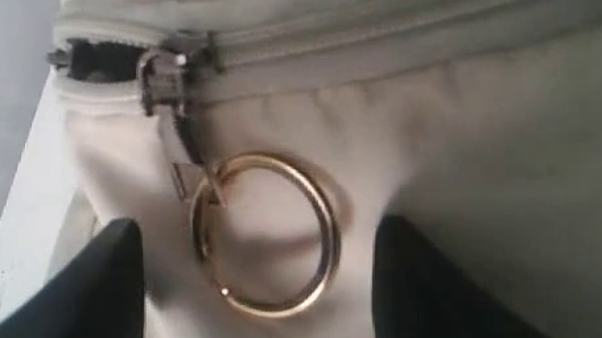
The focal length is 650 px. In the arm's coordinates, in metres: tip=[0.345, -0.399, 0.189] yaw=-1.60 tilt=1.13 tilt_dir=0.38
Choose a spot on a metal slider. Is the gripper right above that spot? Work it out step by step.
Metal slider: at (160, 74)
Spot straight below the gripper: (269, 270)
Offset right in the image ≈ 0.000 m
Offset up in the image ≈ 0.027 m
Image right, in the arm's axes = (cos(yaw), sin(yaw)) = (cos(-1.60), sin(-1.60)) = (-0.029, -1.000)
Image up, in the arm's axes = (-sin(yaw), cos(yaw)) = (1.000, -0.029)
Move = offset right × image right + offset up × image up = 0.000 × (-0.029, -1.000) + 0.027 × (1.000, -0.029) = (0.027, -0.001) m
Target = tip + move = (0.345, -0.399) + (0.027, -0.001) = (0.372, -0.400) m
Length of the move = √(0.027² + (-0.001)²) = 0.027 m
Lined up (within 0.02 m)? 0.027 ≥ 0.02, so no
